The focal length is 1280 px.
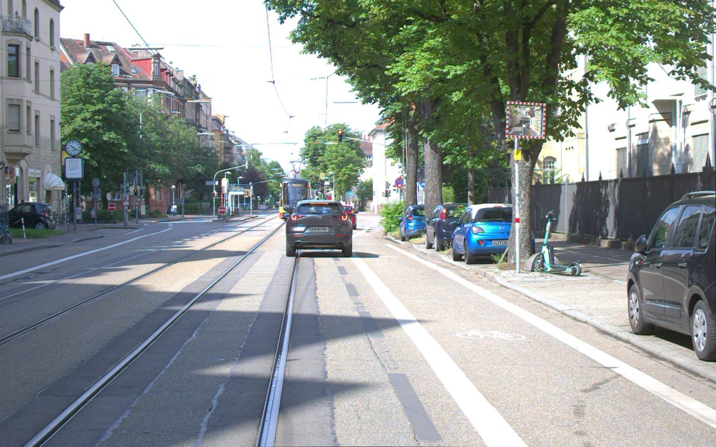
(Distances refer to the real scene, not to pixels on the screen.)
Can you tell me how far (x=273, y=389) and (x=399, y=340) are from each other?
3969 mm

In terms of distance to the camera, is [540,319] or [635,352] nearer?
[635,352]

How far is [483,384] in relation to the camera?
35.9ft

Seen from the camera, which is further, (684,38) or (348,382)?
(684,38)

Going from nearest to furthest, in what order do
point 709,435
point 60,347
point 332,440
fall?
point 332,440
point 709,435
point 60,347

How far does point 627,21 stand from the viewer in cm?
2439

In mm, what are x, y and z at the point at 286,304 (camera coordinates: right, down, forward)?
(-996, 1232, 18484)

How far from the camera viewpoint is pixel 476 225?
31.9 metres

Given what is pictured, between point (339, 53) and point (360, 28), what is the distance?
3284mm

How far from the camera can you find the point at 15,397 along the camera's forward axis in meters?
9.99

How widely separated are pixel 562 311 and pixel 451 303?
180 cm

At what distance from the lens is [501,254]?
31435 millimetres

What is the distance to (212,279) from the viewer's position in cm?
2443

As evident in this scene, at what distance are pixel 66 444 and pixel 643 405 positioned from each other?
461 centimetres

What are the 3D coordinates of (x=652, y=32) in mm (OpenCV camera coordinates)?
(5541, -3461, 23888)

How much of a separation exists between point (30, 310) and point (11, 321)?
1.37m

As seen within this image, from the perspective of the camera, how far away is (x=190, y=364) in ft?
39.2

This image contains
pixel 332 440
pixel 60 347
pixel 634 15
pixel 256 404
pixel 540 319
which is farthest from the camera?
pixel 634 15

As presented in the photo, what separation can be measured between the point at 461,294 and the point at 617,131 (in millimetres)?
49410

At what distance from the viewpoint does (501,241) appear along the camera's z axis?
30.7 metres

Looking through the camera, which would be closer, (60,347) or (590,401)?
(590,401)

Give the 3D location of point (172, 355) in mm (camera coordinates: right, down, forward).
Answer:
(-1800, 1344, 12596)

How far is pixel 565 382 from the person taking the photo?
11.4 meters
